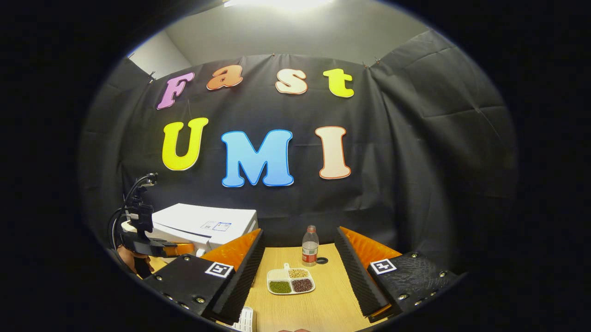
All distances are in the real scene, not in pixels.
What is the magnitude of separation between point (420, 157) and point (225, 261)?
793 millimetres

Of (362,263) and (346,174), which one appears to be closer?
(362,263)

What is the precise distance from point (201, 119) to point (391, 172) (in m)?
1.047

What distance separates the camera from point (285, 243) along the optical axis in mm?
649

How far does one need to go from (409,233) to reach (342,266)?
0.407 m

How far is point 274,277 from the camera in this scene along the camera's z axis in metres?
0.385

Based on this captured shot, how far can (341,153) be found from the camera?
710 millimetres

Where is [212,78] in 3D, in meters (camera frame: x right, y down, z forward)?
(-0.510, -0.622, 0.617)

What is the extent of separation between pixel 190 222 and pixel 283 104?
0.722m

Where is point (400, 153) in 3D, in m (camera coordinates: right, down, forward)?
(0.526, -0.090, 0.611)

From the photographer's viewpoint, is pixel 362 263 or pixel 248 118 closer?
pixel 362 263

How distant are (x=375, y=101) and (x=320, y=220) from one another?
840 mm

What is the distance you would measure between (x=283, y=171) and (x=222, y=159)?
0.989 feet

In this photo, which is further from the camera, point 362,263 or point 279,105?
point 279,105

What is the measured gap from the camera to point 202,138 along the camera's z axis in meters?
0.616

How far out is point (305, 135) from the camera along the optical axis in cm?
69.5

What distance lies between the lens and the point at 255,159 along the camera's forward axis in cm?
65.7

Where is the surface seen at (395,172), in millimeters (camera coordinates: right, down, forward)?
(523, 23, 652)

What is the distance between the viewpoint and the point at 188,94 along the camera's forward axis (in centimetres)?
59.4

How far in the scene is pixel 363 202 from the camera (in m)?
0.703

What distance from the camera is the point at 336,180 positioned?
70.6 centimetres
